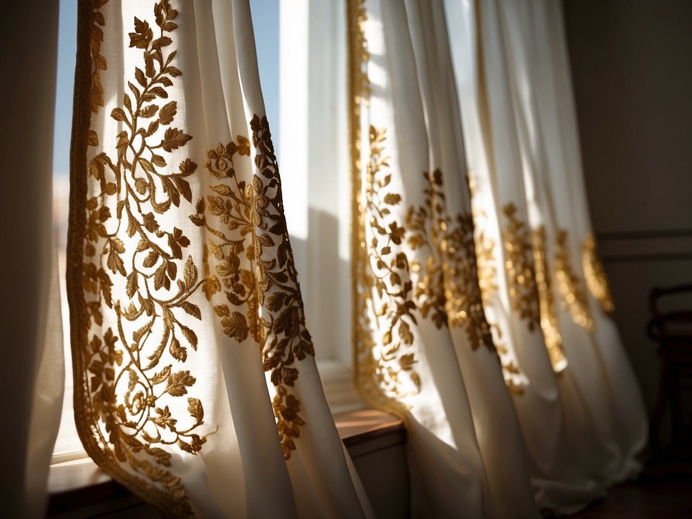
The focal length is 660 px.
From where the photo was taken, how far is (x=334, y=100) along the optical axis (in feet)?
6.36

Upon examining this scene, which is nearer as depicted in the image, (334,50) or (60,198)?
(60,198)

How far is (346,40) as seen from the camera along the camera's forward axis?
1.77 metres

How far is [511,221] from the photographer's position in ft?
6.90

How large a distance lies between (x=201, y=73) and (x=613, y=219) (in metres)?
2.37

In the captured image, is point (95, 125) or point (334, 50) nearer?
point (95, 125)

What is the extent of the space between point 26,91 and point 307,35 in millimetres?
1077

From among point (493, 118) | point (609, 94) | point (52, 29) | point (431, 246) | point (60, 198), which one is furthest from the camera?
point (609, 94)

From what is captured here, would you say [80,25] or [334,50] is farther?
[334,50]

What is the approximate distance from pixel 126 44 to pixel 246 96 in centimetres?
22

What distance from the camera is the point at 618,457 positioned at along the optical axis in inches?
92.0

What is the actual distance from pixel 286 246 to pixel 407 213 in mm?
517

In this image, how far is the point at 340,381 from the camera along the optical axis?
1.84m

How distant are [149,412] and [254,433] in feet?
0.56

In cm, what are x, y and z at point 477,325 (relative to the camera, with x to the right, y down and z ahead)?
(34, 17, 172)

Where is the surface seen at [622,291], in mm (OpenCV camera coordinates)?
(1255, 146, 2993)

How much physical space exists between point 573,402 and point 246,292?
60.7 inches

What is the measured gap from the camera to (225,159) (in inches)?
45.1

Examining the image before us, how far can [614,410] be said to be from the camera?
246cm

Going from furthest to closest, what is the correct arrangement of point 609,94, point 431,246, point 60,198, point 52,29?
point 609,94
point 431,246
point 60,198
point 52,29

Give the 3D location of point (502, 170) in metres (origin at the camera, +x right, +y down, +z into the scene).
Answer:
(0.50, -0.29, 2.12)

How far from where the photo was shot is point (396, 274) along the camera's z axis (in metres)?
1.62

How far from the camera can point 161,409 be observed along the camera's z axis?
105 cm
